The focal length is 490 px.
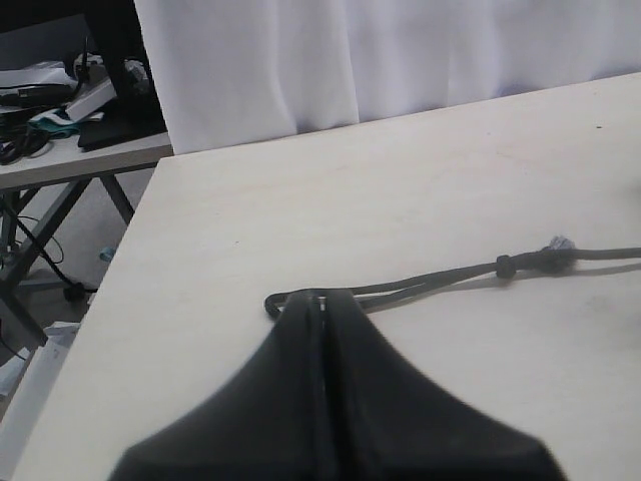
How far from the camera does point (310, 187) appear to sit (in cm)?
55.0

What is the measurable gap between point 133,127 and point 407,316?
0.547 metres

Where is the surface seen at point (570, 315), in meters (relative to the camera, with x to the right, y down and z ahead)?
(0.174, 0.067, 0.344)

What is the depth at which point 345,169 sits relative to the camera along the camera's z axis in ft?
1.877

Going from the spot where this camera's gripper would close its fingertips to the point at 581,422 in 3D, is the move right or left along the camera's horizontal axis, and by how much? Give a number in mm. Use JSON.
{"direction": "right", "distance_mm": 146}

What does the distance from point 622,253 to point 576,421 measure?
0.530 ft

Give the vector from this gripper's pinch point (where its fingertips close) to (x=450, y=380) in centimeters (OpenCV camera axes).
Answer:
(8.2, 7.2, 19.7)

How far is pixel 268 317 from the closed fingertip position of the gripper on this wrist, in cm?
27.8

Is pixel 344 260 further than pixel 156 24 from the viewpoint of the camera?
No

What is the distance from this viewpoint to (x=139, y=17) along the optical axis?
568mm

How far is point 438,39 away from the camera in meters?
0.622

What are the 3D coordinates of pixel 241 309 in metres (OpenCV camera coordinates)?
(-0.063, 0.075, 0.405)

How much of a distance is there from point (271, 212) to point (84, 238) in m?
1.374

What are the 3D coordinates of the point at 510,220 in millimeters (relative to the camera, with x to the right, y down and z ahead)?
(171, 2, 442)

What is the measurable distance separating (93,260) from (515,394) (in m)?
1.503

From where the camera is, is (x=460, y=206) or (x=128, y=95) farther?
(x=128, y=95)

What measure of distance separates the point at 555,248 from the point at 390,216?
147 millimetres

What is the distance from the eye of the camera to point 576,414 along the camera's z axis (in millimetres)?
285

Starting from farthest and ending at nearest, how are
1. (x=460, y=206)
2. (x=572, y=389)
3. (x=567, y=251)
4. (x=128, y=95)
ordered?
(x=128, y=95) → (x=460, y=206) → (x=567, y=251) → (x=572, y=389)

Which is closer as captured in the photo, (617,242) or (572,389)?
(572,389)

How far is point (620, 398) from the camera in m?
0.288

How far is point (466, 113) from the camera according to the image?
64.4cm

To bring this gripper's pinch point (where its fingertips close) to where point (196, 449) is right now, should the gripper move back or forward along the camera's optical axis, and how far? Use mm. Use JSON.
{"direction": "back", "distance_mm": 65}

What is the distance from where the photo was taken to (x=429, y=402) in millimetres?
68

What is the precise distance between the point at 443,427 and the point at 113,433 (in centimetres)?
32.6

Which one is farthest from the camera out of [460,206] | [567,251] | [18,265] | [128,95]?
[18,265]

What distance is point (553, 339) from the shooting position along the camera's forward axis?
1.081 feet
